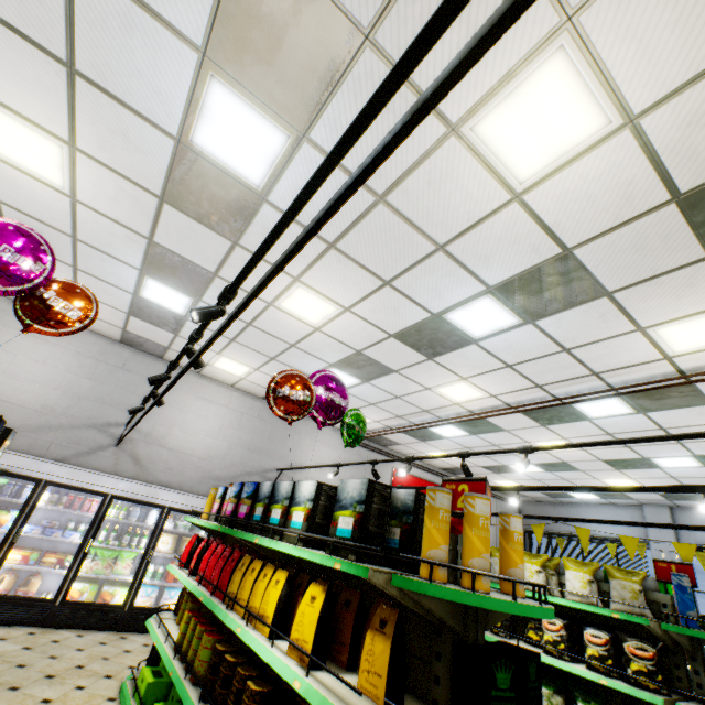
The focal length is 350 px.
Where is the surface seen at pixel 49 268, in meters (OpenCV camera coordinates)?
(-2.70, -0.75, 3.13)

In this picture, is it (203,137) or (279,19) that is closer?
(279,19)

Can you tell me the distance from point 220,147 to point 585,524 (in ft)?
52.9

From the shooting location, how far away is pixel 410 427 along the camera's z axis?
31.0 ft

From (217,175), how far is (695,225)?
4482mm

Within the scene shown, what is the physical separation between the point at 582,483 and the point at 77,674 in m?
12.4

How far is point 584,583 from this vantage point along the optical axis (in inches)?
157

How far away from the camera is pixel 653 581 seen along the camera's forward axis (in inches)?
157

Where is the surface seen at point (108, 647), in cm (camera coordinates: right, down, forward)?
(-367, 444, 531)

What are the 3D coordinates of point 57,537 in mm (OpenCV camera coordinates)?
(-4976, 3116, 5953)

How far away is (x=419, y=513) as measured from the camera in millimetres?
2248

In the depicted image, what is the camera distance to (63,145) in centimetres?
364

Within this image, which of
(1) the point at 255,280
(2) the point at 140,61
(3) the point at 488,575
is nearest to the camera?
(3) the point at 488,575

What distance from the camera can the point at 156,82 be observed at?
9.55 ft

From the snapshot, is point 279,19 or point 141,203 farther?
point 141,203

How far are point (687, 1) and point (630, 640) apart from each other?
17.0 ft

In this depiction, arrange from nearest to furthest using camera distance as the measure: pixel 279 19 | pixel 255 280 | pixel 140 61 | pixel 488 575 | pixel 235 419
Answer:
1. pixel 488 575
2. pixel 279 19
3. pixel 140 61
4. pixel 255 280
5. pixel 235 419

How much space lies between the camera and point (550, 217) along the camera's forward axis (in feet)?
10.8

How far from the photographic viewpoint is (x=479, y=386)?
656 cm

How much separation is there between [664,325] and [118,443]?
360 inches

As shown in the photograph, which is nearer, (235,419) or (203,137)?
(203,137)

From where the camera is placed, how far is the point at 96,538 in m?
6.66

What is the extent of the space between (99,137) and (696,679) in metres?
7.82
